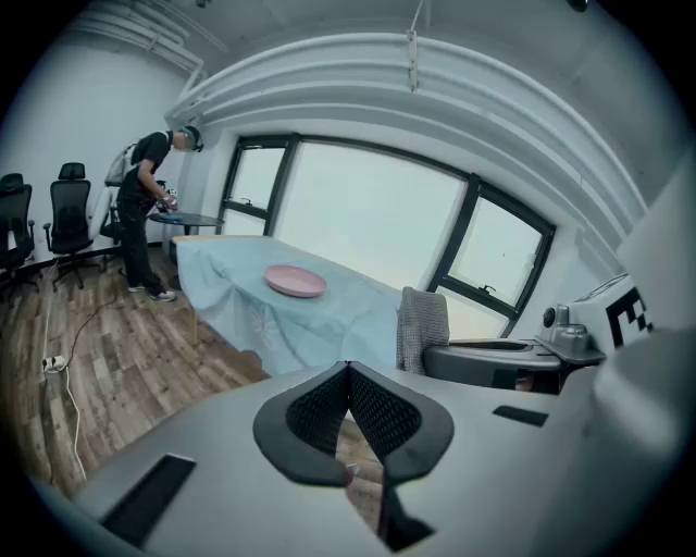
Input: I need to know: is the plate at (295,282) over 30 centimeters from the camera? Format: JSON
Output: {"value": true}
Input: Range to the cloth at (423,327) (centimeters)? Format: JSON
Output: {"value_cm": 13.4}
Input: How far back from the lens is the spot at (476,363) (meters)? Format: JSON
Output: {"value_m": 0.091}
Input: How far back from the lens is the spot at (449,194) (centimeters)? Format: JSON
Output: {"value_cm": 112.8}
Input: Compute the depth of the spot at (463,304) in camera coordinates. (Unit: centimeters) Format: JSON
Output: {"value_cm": 121.2}
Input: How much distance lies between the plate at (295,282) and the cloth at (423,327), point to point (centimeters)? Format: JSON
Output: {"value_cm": 57.7}
